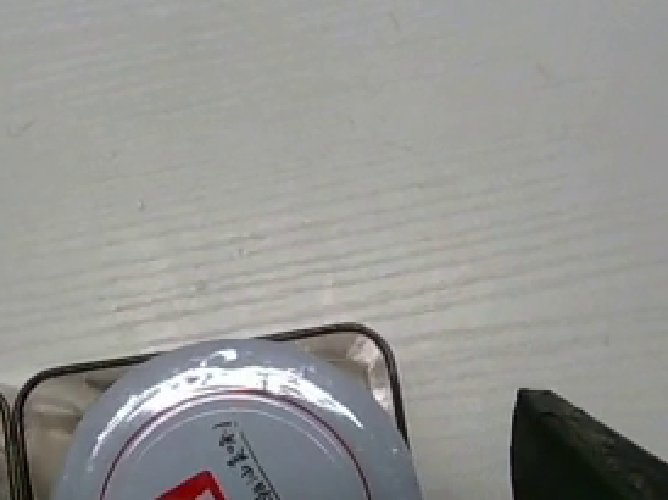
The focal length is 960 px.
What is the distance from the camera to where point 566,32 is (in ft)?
0.890

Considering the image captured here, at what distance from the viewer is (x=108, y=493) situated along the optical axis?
15.0 centimetres

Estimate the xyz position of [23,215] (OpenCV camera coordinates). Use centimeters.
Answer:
(-8.5, -0.9, 25.7)

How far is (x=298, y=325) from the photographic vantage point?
253mm

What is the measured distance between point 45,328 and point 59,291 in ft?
0.035

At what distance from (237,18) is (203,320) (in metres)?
0.085

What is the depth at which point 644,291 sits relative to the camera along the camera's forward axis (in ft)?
0.846

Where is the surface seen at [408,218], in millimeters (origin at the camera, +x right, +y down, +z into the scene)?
(20, -8, 260)

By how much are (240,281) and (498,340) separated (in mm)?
70

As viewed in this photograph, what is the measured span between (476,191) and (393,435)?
0.121 meters

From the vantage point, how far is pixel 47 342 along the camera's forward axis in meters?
0.251

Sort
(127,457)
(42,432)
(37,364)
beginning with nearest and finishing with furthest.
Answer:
(127,457) < (42,432) < (37,364)

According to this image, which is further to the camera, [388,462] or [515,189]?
[515,189]

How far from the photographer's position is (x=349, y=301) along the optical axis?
0.255m

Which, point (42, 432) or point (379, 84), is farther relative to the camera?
point (379, 84)

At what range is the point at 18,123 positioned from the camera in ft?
0.861

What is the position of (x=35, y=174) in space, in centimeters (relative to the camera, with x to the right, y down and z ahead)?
(-8.2, -2.1, 26.0)

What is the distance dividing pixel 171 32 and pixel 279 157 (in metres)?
0.047

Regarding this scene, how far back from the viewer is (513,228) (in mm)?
260

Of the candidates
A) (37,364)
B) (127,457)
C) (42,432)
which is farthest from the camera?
(37,364)

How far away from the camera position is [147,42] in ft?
0.879

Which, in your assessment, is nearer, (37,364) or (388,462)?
(388,462)

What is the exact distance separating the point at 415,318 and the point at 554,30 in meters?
0.089
